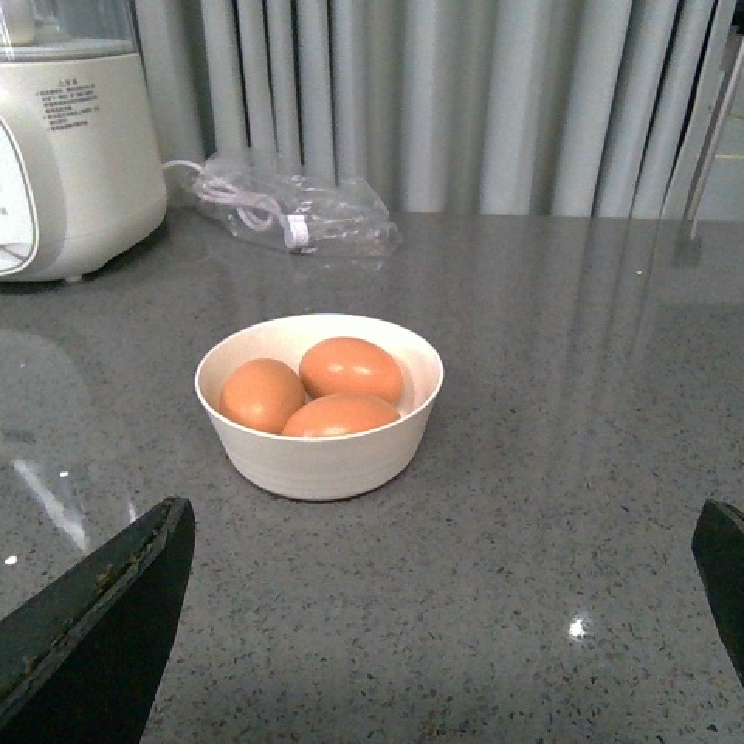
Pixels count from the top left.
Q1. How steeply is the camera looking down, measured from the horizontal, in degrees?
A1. 30

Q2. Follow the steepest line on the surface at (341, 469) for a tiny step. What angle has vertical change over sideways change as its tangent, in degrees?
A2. 74

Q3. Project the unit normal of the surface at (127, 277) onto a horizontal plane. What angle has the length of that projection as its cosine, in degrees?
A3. 90

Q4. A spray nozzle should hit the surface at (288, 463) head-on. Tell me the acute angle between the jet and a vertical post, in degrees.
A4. 74

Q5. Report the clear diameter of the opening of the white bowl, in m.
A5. 0.11

